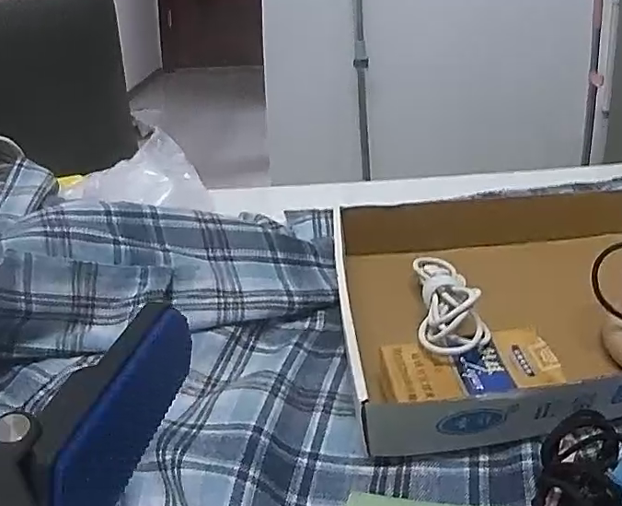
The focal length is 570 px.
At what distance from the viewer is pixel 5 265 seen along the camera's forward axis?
0.28 metres

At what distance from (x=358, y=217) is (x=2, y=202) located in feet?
0.95

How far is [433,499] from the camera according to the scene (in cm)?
23.2

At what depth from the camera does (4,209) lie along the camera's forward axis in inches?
15.97

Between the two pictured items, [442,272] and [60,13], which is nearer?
[442,272]

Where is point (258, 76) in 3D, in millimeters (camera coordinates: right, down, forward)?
(-406, -1243, 3941)

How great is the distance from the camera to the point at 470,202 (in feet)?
1.26

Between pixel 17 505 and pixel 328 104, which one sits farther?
pixel 328 104

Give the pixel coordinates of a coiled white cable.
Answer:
(452, 304)

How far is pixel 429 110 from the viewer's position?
144.0cm

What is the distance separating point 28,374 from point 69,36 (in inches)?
32.68

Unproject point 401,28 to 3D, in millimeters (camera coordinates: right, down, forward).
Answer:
(221, -566, 1339)

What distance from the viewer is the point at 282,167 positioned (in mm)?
1561

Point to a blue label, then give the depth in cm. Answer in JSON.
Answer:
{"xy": [475, 364], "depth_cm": 27.3}

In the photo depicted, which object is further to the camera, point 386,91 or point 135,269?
point 386,91

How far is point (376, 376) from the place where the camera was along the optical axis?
0.952ft

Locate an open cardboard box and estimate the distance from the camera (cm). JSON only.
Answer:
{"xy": [493, 419], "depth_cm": 23.6}

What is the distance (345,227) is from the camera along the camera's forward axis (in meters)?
0.39

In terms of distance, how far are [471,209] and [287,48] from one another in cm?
113.2

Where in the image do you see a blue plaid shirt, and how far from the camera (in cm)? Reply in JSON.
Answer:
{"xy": [208, 350], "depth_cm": 31.9}

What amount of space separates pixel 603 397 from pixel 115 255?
27.3cm
